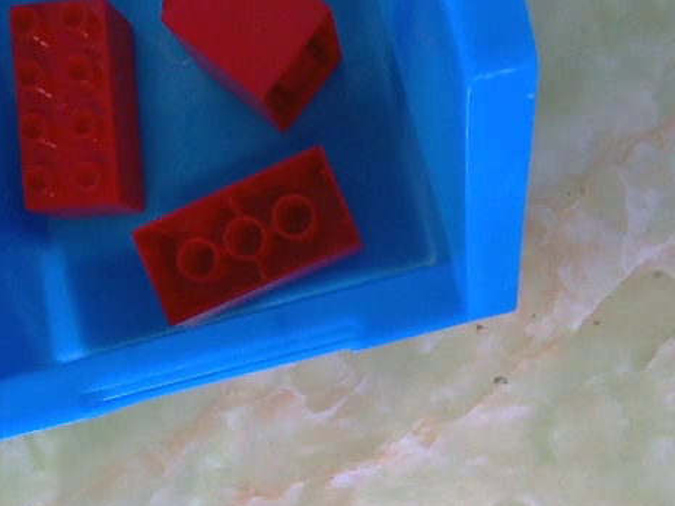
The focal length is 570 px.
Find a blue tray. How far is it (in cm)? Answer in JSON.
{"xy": [22, 321], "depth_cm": 17.4}
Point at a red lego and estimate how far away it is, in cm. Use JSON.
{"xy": [75, 44], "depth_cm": 17.4}
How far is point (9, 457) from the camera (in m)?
0.208
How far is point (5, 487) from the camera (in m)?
0.208
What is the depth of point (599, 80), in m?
0.184
